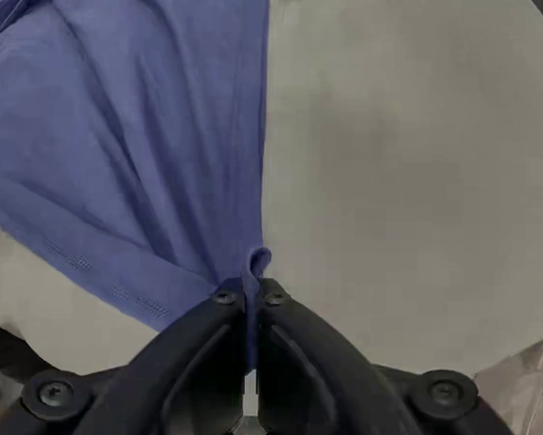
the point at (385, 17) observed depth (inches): 7.8
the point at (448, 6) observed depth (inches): 8.3
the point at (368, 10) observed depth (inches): 7.9
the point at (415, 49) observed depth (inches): 7.7
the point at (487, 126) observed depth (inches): 7.4
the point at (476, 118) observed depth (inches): 7.4
